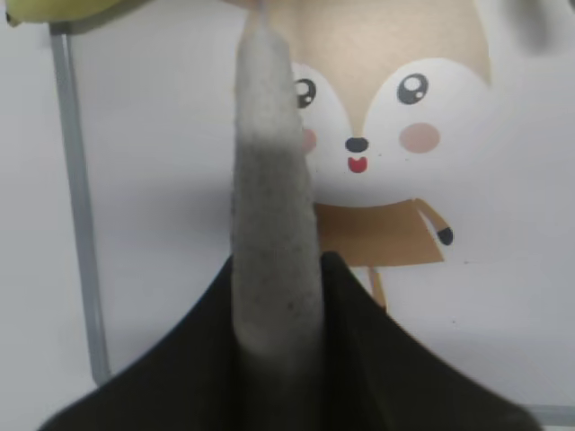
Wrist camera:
Depth comparison of the spot at pixel <401, 84> and the spot at pixel <305, 299>: the farther is the spot at pixel <401, 84>.
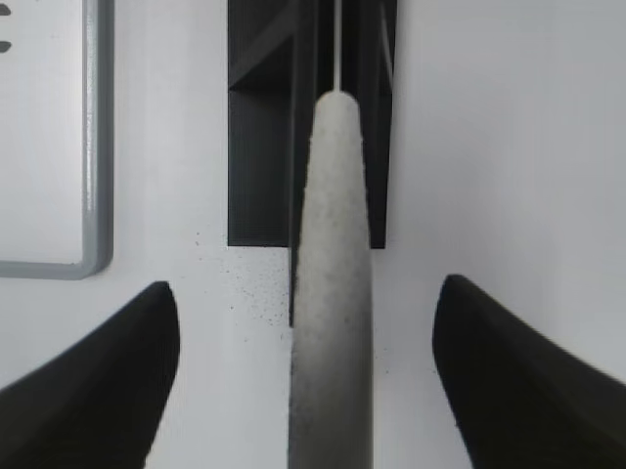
Depth comparison of the spot at pixel <358, 238> and the spot at pixel <513, 58>: the farther is the spot at pixel <513, 58>.
